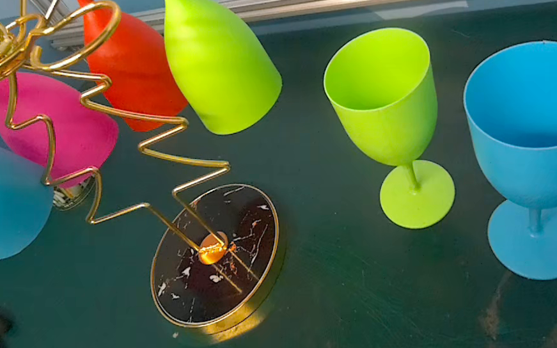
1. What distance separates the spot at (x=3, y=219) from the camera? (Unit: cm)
33.3
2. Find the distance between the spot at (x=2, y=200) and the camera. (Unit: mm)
331
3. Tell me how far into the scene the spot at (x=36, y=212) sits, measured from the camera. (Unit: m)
0.354
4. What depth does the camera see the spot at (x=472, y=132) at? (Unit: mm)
265
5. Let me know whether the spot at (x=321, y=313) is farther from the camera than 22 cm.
Yes.
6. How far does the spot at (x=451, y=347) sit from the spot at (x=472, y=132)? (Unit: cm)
17.3
